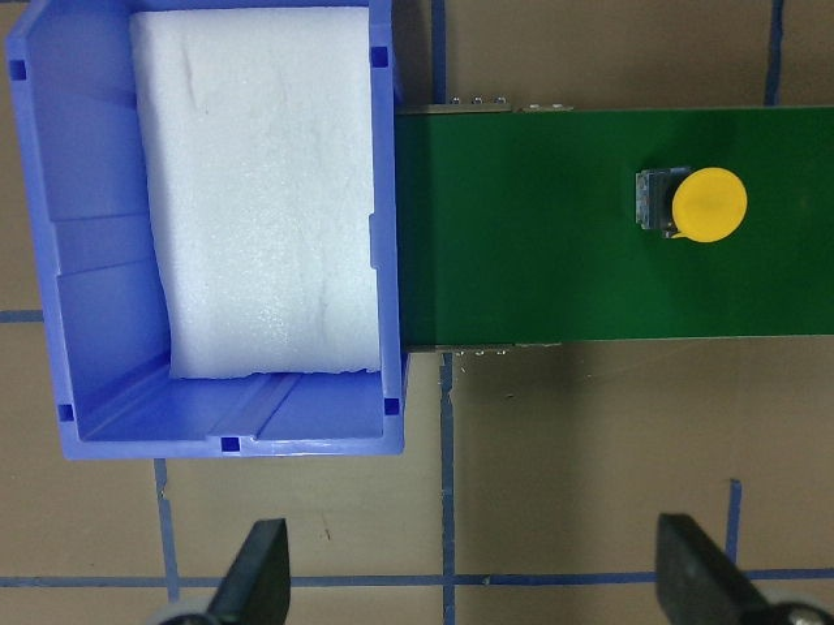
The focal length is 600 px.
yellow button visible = Yes.
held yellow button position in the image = No held yellow button in view.
